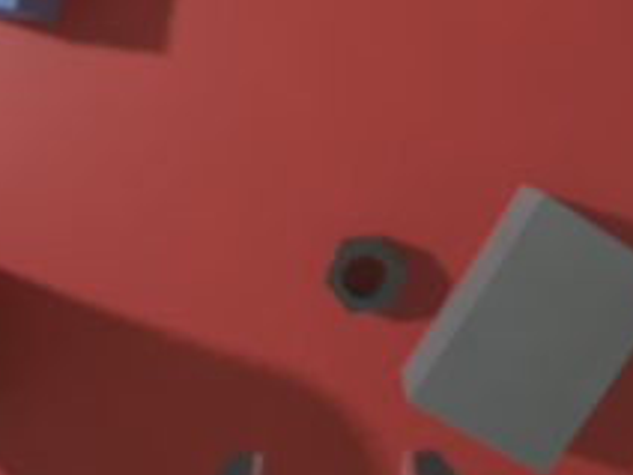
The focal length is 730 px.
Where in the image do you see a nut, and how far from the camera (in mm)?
(365,297), 200 mm

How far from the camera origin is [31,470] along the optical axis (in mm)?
222

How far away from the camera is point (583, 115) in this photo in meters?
0.197

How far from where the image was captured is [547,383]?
184mm

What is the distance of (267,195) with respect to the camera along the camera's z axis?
204mm

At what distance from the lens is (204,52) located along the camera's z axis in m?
0.199

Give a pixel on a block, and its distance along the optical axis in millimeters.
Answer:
(535, 330), 182 millimeters
